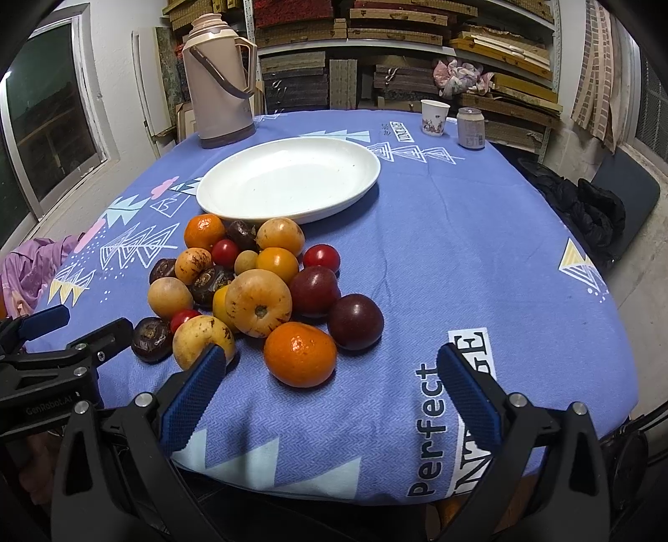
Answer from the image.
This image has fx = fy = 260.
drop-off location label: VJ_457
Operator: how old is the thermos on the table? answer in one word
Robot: unknown
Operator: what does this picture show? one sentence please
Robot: a robot's grippers reach toward a pile of fruit and other round items on a table with a blue patterned cloth, with a white plate, a thermos, a paper cup and a can behind them.
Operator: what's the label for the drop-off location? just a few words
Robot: it's VJ_457
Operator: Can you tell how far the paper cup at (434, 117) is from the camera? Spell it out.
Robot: four hundred eighty-eight millimetres
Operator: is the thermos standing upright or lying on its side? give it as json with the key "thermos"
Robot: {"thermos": "upright"}
